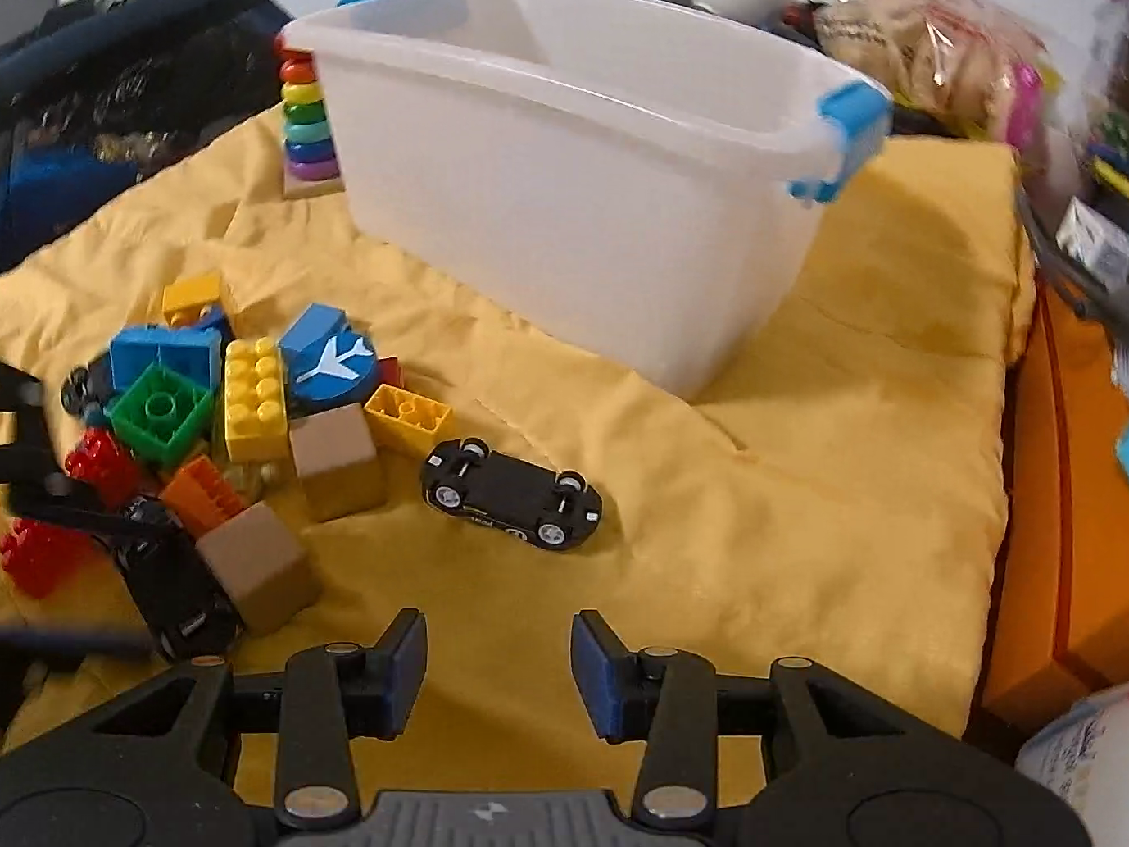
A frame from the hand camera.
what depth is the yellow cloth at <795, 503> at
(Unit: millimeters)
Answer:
219 mm
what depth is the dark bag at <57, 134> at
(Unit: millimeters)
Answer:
794 mm
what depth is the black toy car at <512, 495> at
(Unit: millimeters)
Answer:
210 mm
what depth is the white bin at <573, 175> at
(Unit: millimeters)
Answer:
201 mm
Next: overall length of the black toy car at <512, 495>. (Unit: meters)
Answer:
0.065 m
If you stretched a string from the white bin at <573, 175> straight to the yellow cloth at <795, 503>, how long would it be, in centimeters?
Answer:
14.9 cm
